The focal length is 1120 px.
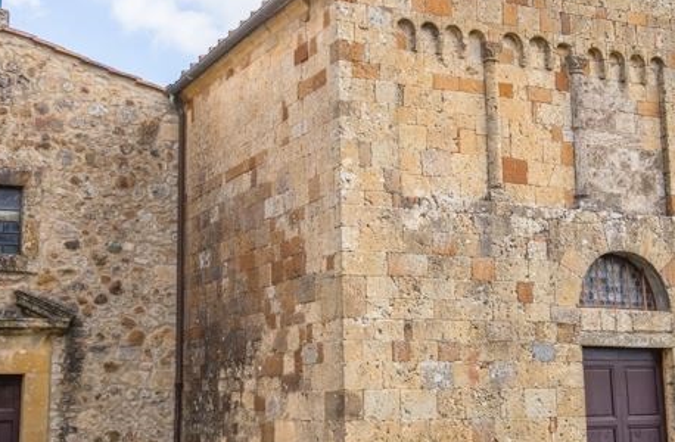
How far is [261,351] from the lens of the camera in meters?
11.4

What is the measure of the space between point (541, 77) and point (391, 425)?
12.5 ft

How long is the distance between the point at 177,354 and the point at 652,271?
556 cm

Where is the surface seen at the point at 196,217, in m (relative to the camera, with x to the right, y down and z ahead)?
(-1.67, -0.05, 13.38)

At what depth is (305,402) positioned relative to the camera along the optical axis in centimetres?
1032

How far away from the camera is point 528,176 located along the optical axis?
35.8 ft

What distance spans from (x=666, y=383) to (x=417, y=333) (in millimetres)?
2869

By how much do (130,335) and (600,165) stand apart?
572cm

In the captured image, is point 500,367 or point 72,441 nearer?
point 500,367

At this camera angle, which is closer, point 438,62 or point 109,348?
point 438,62

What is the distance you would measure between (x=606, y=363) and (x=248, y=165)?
166 inches

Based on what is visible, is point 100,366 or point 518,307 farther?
point 100,366

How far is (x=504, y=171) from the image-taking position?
10.8 metres

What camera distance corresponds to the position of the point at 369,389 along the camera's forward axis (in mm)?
9815

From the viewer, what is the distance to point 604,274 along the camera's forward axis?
1129 centimetres

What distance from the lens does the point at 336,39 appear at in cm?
1030

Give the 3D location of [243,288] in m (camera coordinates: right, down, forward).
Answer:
(-0.98, 0.70, 11.90)

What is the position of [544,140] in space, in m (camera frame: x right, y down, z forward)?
(2.05, -0.80, 11.06)

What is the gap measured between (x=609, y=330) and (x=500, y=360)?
1318 mm

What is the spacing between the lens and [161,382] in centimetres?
1327

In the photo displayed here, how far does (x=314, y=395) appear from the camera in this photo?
1016 centimetres
